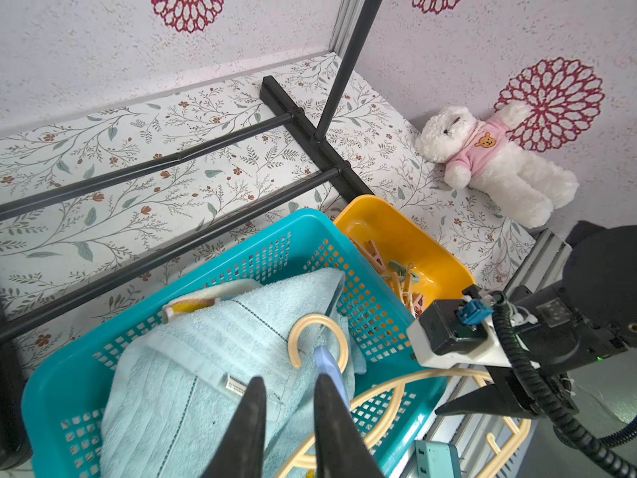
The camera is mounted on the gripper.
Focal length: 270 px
**Question:** I'd like the distance from the camera to pixel 194,448. [centimetres] Roughly is fine.
**Answer:** Roughly 22 centimeters from the viewpoint.

**Question:** What depth does the camera see pixel 66,449 at, in centimetres? Roughly is fine.
**Answer:** Depth: 20 centimeters.

**Question:** I need to know which of pixel 298,220 and pixel 508,346 is farther from the camera.
**Answer:** I'd go with pixel 298,220.

**Question:** From this vantage point, how far off is pixel 565,124, in centimetres? Roughly is fine.
**Answer:** Estimated at 58 centimeters.

**Question:** How far from the camera would you say pixel 170,154 is, in centimetres? Roughly is fine.
**Answer:** I'd say 43 centimeters.

**Question:** Estimate the distance between the camera and pixel 21,263. [centimetres] Roughly is fine.
**Answer:** That's 32 centimeters.

**Question:** Distance from pixel 565,124 to pixel 194,448, in centimetres? Roughly is fine.
**Answer:** That's roughly 80 centimeters.

**Question:** How distant is pixel 170,154 from pixel 66,449, in centimetres? Roughly is fine.
**Answer:** Straight line: 38 centimeters.

